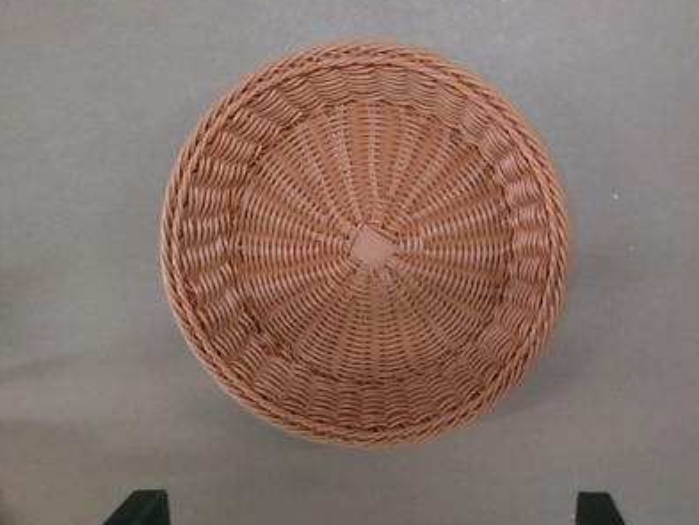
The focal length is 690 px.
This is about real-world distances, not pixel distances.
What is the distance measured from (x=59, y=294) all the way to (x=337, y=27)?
0.307 meters

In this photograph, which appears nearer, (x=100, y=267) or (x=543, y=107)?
(x=543, y=107)

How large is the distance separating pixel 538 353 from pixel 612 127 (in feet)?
0.610

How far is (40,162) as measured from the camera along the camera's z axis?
569 millimetres

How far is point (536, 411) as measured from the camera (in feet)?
1.831

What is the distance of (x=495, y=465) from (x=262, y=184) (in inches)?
11.80

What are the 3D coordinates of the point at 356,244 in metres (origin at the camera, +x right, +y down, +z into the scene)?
(0.007, -0.014, 0.538)

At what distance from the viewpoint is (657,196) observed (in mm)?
521

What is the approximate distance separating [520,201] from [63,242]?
361 mm

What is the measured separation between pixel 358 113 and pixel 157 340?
247 millimetres

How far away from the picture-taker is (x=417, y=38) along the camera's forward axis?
523 mm

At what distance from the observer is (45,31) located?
1.814ft

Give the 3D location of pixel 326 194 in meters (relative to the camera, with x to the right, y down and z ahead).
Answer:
(-0.016, -0.051, 0.536)

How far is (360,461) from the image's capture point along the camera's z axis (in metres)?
0.581

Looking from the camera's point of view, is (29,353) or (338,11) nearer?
(338,11)

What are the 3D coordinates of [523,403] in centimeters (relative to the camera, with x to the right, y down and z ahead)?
(14.5, 11.7, 55.8)

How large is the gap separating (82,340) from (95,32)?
0.242 metres

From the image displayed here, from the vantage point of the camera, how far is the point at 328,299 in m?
0.548

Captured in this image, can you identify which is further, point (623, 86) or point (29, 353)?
point (29, 353)

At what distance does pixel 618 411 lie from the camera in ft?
1.807

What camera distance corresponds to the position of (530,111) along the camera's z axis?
522mm
